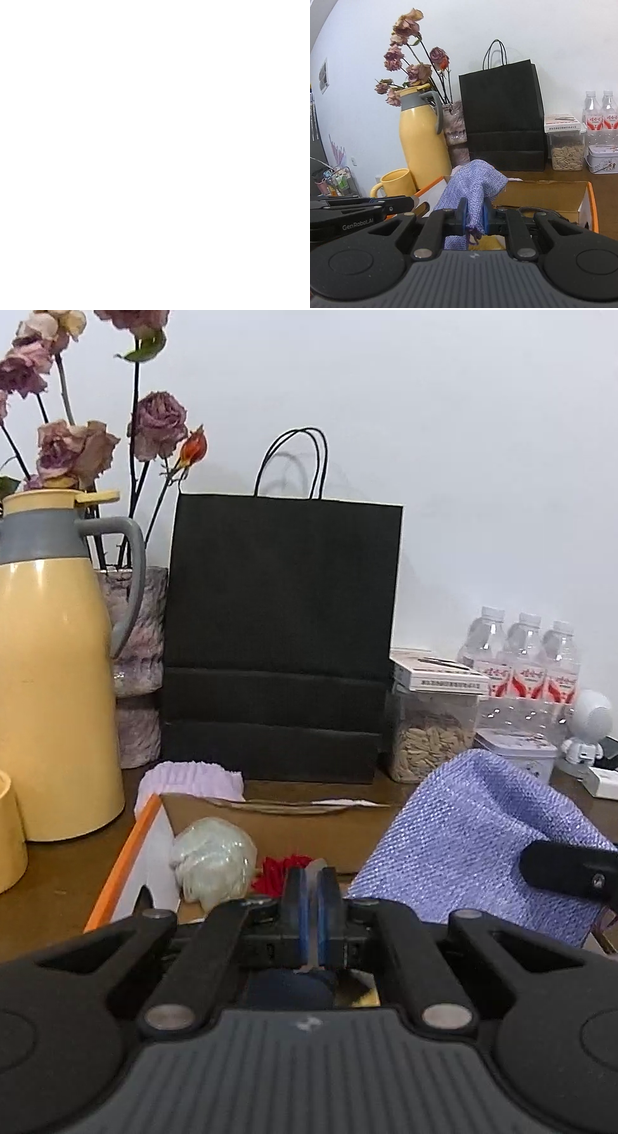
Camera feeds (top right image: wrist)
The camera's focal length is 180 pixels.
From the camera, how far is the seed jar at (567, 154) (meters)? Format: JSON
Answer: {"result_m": 0.431}
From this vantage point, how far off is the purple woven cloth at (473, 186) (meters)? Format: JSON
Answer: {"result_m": 0.146}
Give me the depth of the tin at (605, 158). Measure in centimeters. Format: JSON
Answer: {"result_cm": 36.1}
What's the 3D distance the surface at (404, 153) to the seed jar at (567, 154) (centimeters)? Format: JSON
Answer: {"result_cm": 48.0}
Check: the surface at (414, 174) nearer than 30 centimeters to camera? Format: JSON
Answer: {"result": false}
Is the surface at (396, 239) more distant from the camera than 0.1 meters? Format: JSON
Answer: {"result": false}
